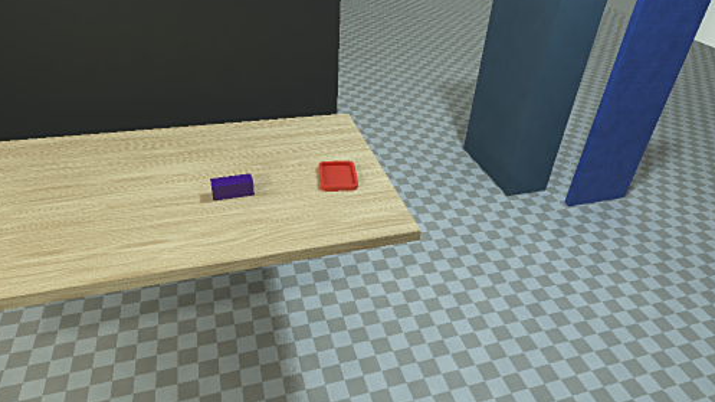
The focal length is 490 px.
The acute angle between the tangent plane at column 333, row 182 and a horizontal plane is 4 degrees.
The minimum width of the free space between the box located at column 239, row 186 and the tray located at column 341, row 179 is 0.149 meters.
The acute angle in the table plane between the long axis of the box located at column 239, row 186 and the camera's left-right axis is 19 degrees.
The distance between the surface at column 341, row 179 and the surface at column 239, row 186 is 0.238 meters.
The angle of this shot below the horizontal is 36 degrees.
